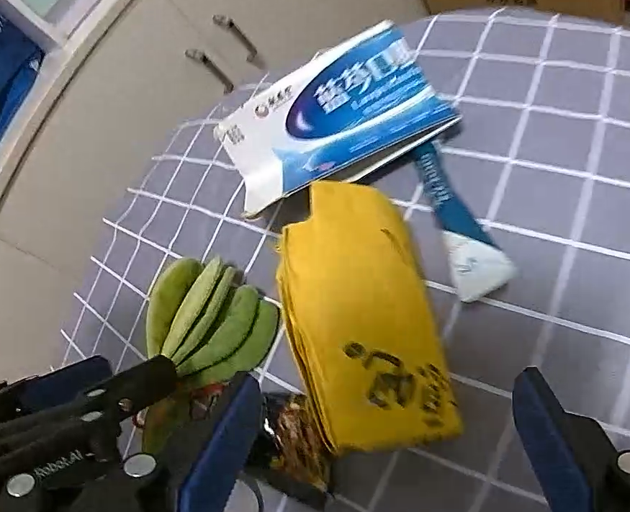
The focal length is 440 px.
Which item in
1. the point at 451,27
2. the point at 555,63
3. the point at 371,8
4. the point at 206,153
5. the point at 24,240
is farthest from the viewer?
the point at 371,8

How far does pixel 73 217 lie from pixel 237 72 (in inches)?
13.01

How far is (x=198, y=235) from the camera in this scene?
275mm

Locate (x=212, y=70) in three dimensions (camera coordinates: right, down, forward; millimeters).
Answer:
(-160, -273, 614)

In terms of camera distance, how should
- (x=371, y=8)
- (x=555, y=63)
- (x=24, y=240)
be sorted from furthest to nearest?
(x=371, y=8) → (x=24, y=240) → (x=555, y=63)

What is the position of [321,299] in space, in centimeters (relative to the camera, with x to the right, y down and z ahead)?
(0.2, 1.4, 14.2)

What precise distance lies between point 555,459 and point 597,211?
12.4 cm

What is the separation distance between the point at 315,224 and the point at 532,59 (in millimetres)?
157

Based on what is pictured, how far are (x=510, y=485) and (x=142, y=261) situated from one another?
0.263 meters

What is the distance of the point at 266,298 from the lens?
22.7 cm

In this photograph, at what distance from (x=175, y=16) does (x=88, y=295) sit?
1.381 ft

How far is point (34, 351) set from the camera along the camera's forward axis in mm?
522

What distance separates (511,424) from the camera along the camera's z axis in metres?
0.146

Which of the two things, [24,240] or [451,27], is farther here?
[24,240]

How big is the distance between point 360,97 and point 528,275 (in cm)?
13.0

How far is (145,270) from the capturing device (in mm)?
291

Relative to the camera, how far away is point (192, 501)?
71 mm

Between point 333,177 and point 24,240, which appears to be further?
point 24,240

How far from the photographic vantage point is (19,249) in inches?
18.74

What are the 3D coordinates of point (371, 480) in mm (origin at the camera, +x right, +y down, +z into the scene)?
(21, 92, 165)

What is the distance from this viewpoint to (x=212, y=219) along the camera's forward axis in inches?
10.74

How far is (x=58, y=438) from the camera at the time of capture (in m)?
0.115

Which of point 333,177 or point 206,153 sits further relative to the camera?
point 206,153
